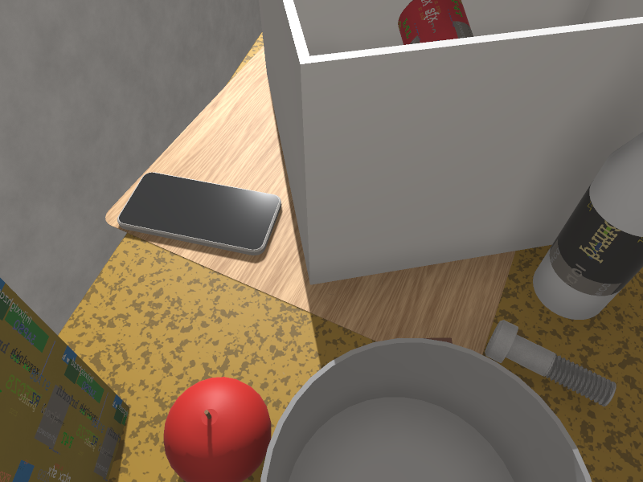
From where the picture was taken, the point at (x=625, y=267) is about three hundred fifty-one millimetres away.
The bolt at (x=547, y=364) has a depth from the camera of three hundred sixty-nine millimetres.
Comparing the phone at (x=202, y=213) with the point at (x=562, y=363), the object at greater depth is the phone at (x=202, y=213).
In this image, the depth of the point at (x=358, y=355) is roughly three hundred three millimetres.
